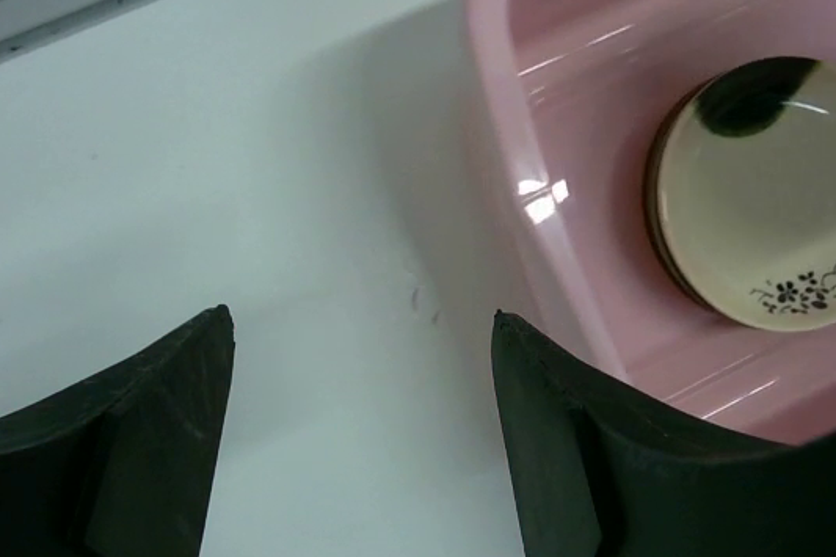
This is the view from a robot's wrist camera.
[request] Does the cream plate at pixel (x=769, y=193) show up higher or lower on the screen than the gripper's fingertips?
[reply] Higher.
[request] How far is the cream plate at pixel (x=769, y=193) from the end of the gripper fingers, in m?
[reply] Approximately 0.302 meters.
